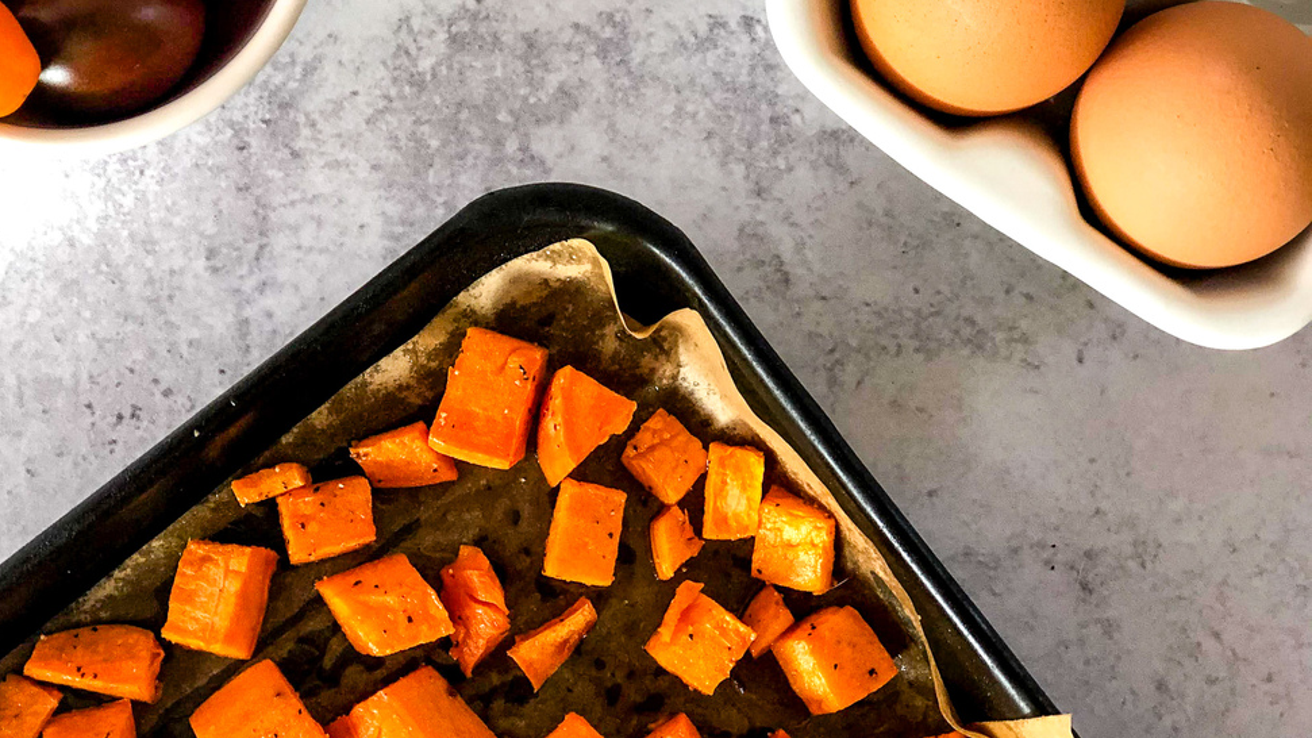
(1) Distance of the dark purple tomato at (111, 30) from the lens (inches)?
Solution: 11.8 in.
